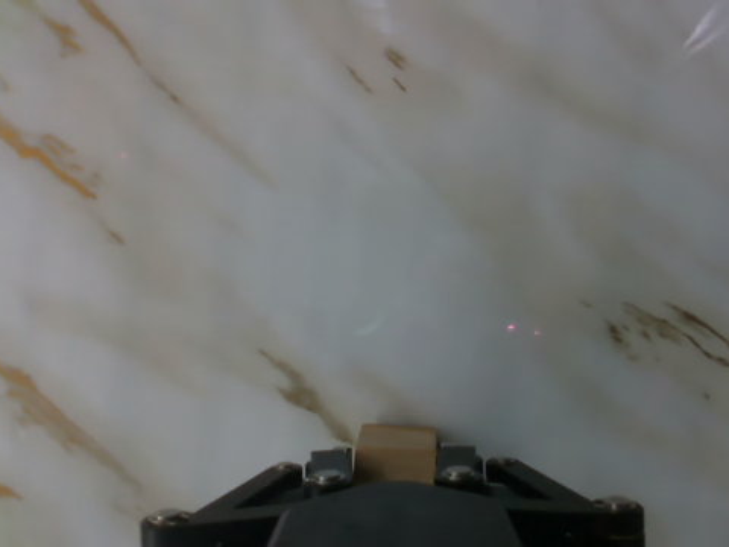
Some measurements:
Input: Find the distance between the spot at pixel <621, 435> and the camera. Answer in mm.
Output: 277mm
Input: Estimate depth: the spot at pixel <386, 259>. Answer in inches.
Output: 11.1in
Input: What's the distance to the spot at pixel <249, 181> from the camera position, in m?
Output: 0.286m
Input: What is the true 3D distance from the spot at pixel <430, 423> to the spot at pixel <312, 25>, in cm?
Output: 17.0cm
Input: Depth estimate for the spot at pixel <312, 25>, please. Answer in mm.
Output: 279mm
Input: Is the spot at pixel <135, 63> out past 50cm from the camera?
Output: no
